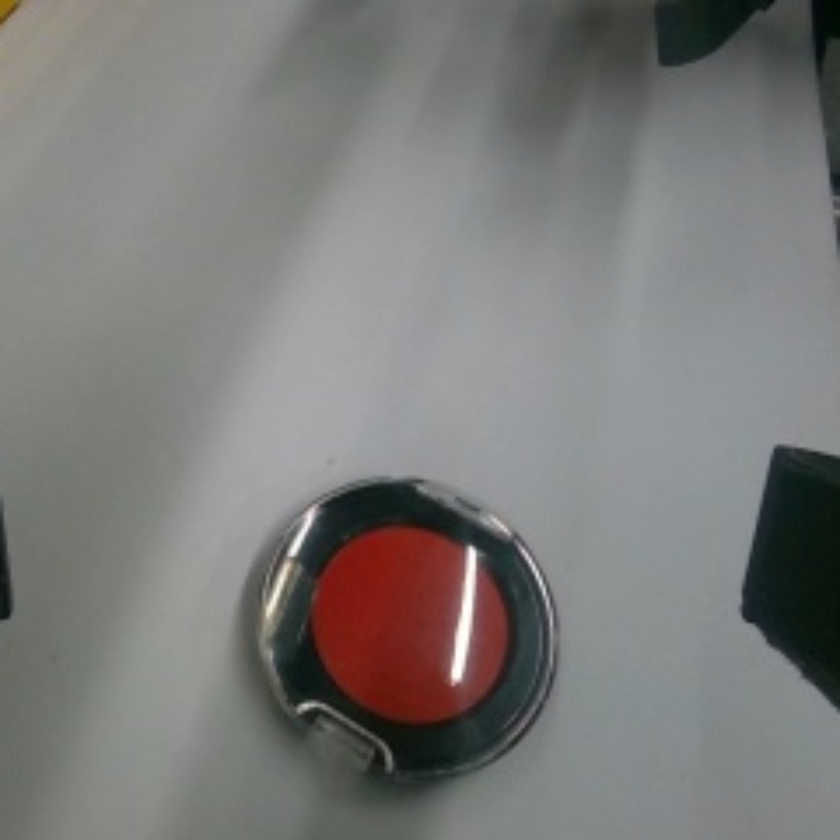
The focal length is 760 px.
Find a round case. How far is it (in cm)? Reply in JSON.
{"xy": [411, 628], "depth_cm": 15.4}
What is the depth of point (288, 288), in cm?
20.6
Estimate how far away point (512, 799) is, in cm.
14.6
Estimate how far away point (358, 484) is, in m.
0.17
